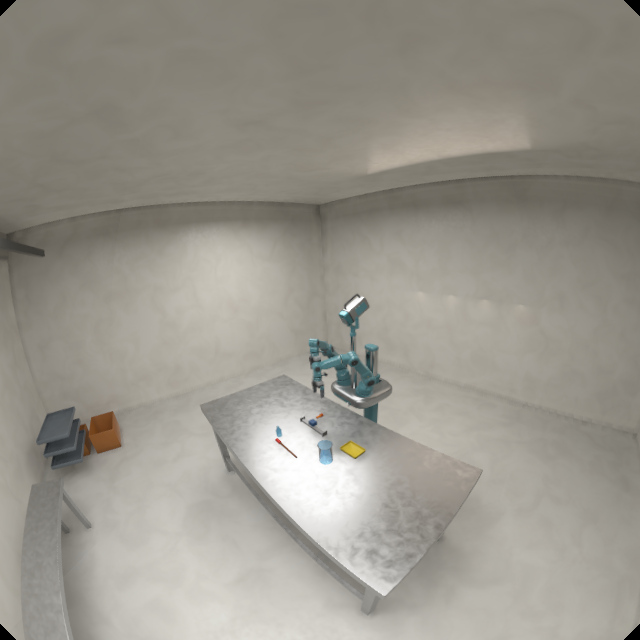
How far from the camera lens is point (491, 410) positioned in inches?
119.99

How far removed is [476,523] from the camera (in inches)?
59.84

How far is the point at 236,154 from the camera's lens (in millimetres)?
2145

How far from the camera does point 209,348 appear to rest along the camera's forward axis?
4368mm

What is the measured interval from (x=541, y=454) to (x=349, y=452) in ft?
8.012

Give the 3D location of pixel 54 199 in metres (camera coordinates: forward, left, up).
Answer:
(1.667, 2.953, 1.340)

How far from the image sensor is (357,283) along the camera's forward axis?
5.122 meters

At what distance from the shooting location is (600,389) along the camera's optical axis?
2014 mm

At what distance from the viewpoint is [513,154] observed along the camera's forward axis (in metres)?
1.845

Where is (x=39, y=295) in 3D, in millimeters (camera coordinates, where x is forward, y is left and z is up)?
(2311, 4092, 357)

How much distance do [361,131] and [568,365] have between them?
3729 millimetres

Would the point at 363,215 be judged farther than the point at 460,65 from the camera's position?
Yes

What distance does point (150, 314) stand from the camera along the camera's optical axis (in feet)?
11.832

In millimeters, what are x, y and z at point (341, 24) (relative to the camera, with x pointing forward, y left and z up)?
(621, -92, 1260)

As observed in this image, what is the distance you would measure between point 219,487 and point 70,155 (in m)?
3.288

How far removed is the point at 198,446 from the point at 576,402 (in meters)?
5.091

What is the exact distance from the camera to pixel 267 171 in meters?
2.828

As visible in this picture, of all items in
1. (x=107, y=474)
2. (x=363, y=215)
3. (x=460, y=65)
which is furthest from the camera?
(x=363, y=215)

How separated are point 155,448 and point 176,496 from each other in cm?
96.0

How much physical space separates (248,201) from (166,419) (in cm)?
391.6

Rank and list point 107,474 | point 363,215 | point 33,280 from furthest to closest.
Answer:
point 363,215 > point 33,280 > point 107,474

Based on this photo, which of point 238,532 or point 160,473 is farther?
point 160,473

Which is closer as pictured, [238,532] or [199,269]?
[238,532]
